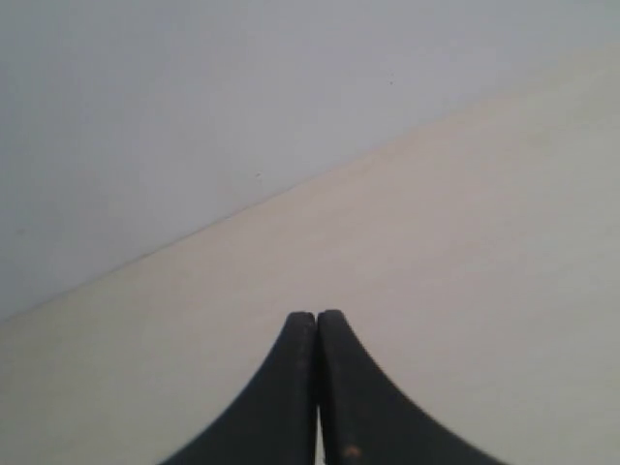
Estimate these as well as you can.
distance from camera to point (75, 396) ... 22.4in.
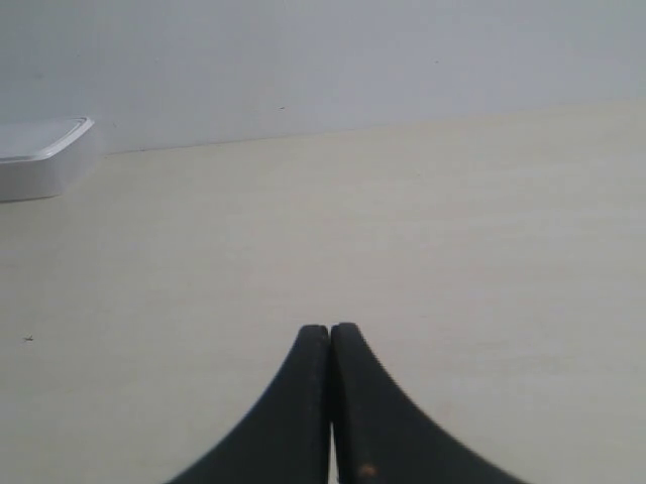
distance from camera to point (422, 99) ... 27.2in.
